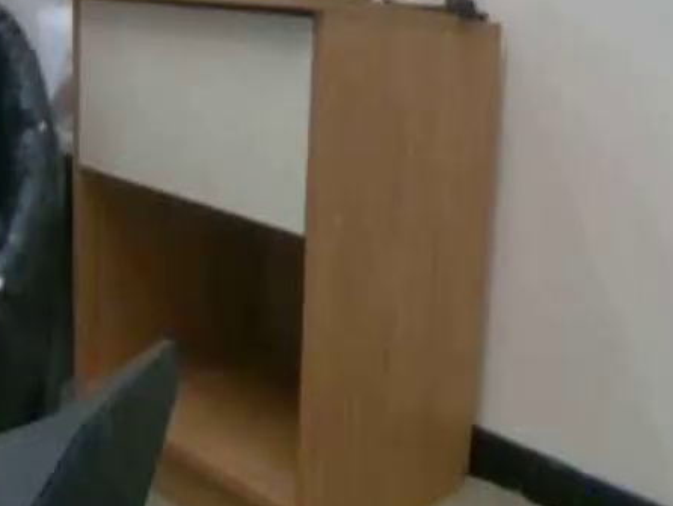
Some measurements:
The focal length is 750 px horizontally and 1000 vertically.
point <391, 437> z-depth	81.1cm
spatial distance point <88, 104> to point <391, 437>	44.7cm
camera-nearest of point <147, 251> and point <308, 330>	point <308, 330>
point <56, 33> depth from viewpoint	95.4cm
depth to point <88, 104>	88.3cm
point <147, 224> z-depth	99.4cm
